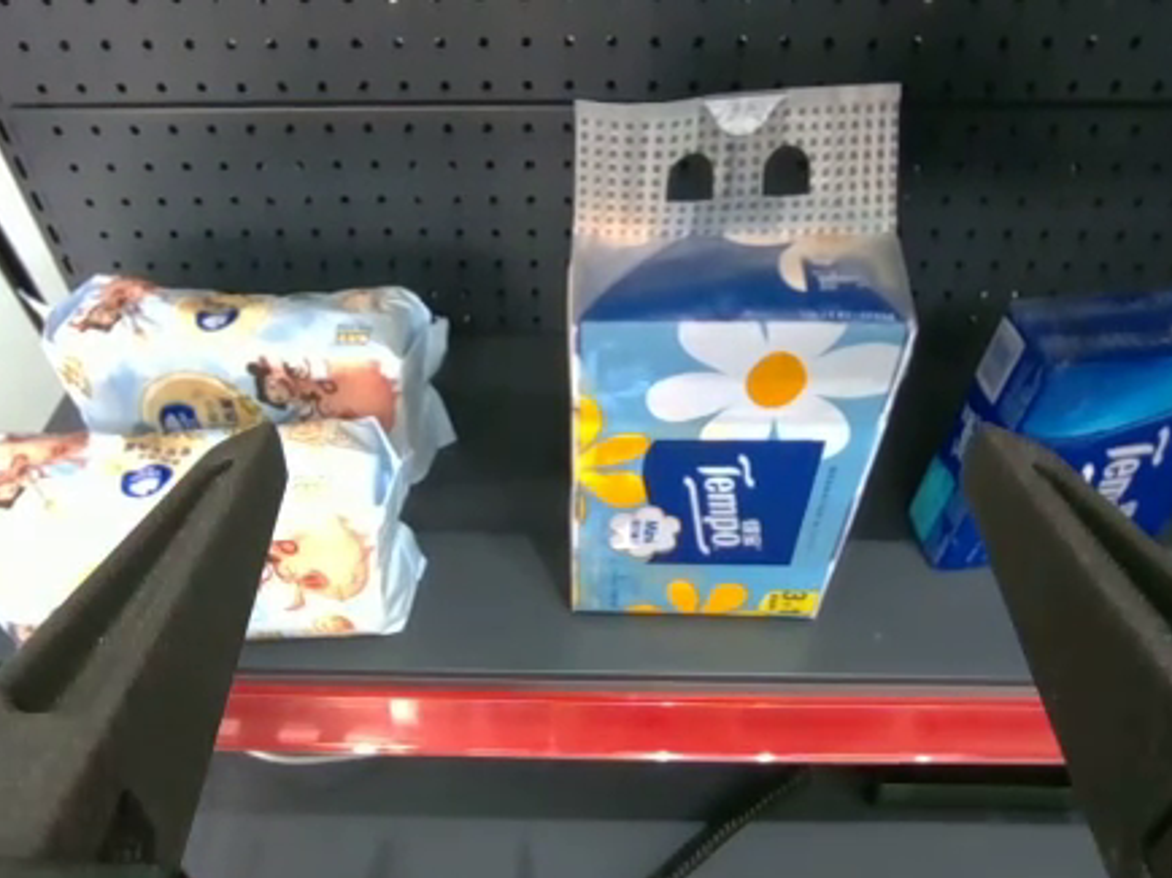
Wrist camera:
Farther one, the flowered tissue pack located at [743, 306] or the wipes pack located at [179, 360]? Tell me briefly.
the wipes pack
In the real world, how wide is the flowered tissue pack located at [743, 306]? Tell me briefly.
Maybe 13.3 centimeters.
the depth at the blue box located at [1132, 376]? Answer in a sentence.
It's 41.2 centimeters away.
